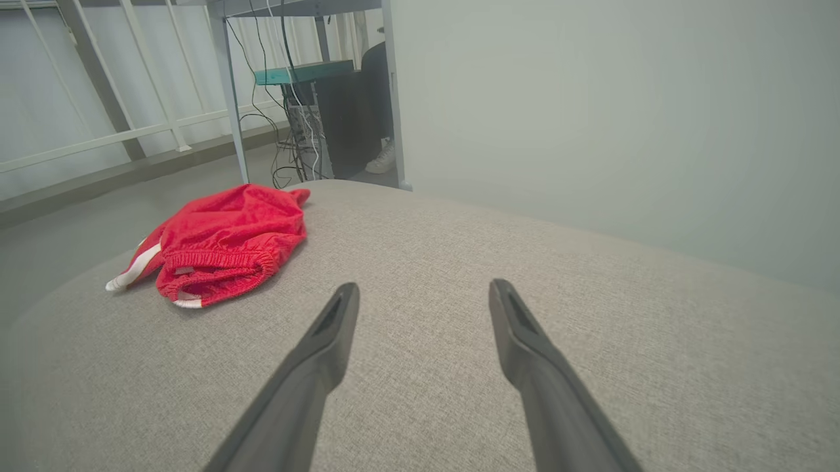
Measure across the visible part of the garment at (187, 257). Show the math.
Actual size ≈ 22.7 cm
Opposite edges: (106, 283), (304, 220)
Apparent size = √((304 - 106)² + (283 - 220)²) = 208 px
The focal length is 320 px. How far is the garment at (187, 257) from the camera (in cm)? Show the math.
Depth = focal length × actual size / apparent size = 320 × 22.7 / 208 = 34.9 cm
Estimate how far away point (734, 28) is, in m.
0.407
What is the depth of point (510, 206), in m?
0.725
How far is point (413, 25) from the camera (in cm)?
65.0
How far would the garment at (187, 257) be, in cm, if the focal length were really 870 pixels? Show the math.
Depth = focal length × actual size / apparent size = 870 × 22.7 / 208 = 94.9 cm
